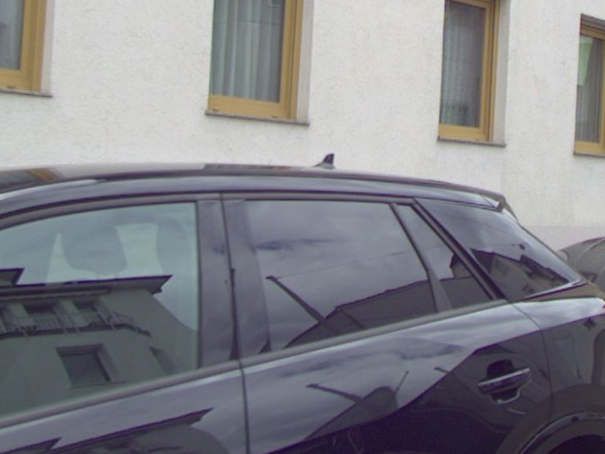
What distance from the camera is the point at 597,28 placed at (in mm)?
8674

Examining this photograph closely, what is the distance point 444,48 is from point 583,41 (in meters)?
1.92

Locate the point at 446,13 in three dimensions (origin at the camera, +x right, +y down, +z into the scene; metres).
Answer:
(1.29, -1.85, 7.55)

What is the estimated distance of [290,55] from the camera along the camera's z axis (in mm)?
6373

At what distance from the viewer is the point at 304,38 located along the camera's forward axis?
20.8ft

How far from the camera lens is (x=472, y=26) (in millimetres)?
7694

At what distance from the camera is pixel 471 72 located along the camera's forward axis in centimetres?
780

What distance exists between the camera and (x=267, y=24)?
21.2ft

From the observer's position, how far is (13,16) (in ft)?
17.2

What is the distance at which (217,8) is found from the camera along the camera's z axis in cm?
620

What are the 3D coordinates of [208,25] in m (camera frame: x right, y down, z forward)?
(-0.64, -1.31, 5.73)

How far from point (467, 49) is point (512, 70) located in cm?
45

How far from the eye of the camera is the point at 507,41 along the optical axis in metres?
7.63

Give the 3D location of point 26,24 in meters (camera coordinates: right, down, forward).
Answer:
(-1.66, -1.17, 5.12)
